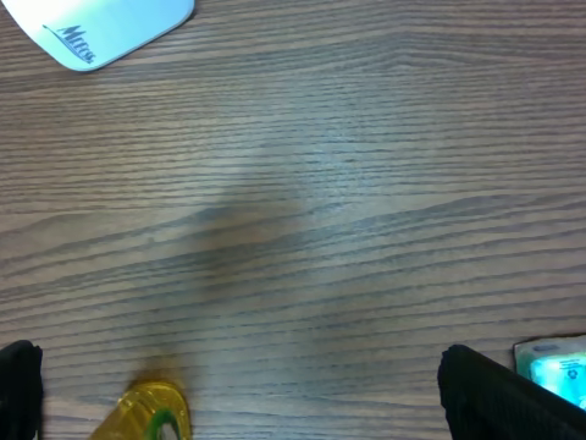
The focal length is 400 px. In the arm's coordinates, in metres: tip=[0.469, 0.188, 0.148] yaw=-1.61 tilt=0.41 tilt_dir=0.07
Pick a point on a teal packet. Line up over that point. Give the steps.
Teal packet: pixel (584, 367)
Going straight down, the gripper lands at: (262, 270)
Gap right in the picture ~ 0.170 m
Gap up in the picture ~ -0.044 m
Picture right, in the arm's axes = (cos(yaw), sin(yaw)) = (cos(-1.61), sin(-1.61)) = (-0.039, -0.999)
Picture up, in the arm's axes = (-sin(yaw), cos(yaw)) = (0.999, -0.039)
Move = gap right * picture right + gap up * picture up = 0.170 * (-0.039, -0.999) + (-0.044) * (0.999, -0.039) = (-0.051, -0.168) m
Target = tip + move = (0.469, 0.188) + (-0.051, -0.168) = (0.418, 0.020) m
Length of the move = sqrt((-0.051)**2 + (-0.168)**2) = 0.176 m
Lined up before moving (within 0.02 m)? 0.176 >= 0.02, so no
